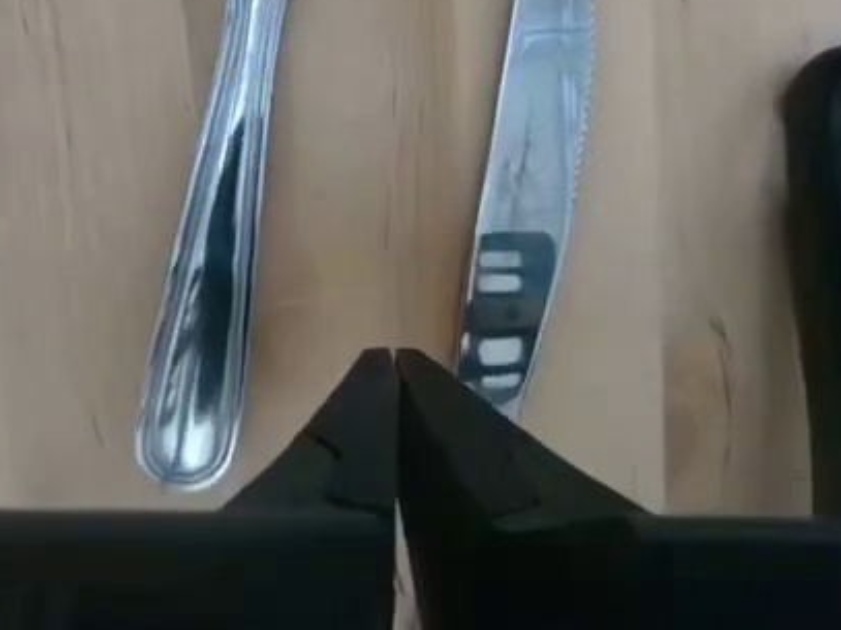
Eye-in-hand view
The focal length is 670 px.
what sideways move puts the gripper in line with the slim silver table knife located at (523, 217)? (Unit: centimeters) 2.5 right
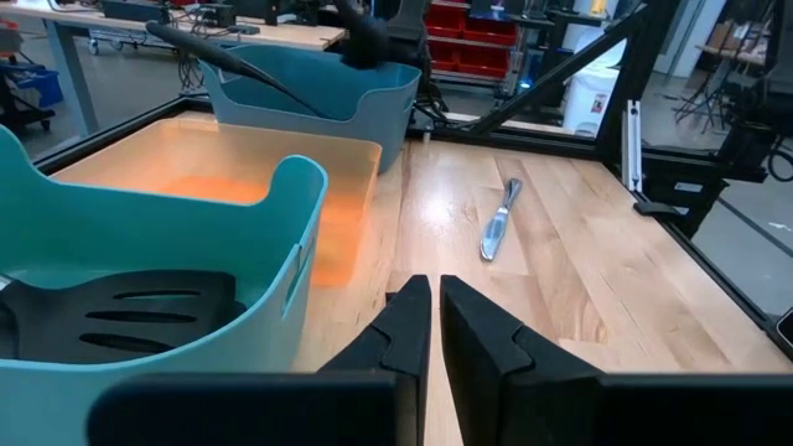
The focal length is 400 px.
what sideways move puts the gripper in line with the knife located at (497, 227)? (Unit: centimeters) 9.6 right
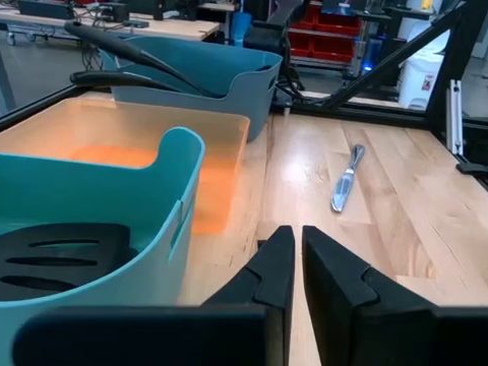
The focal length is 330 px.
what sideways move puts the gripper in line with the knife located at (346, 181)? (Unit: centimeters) 9.4 right
